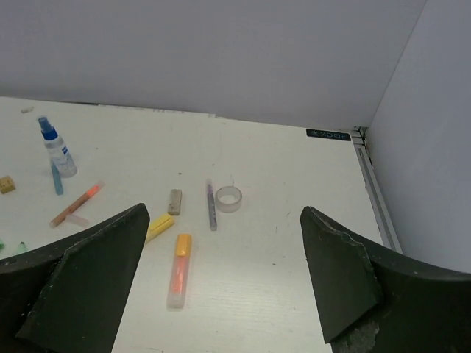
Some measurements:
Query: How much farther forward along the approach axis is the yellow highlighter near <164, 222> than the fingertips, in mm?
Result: 173 millimetres along the approach axis.
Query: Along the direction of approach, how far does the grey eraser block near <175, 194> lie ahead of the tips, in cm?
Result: The grey eraser block near <175, 194>: 24.1 centimetres.
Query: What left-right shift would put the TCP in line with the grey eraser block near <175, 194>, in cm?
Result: For the grey eraser block near <175, 194>: 10.8 centimetres left.
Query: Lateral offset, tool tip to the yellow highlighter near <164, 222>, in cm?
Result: It comes to 11.6 centimetres left.
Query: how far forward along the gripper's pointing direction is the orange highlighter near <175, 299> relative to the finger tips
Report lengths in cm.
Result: 4.5 centimetres ahead.
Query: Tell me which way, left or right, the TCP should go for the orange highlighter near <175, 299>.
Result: left
